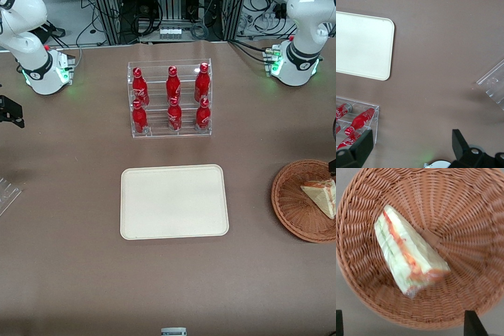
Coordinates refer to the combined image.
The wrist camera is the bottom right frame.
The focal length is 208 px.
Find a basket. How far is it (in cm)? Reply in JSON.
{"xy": [488, 186], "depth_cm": 31.2}
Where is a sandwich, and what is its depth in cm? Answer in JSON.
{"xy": [409, 252], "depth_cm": 26.7}
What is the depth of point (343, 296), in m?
0.405
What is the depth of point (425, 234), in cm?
35.3
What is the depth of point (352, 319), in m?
0.416
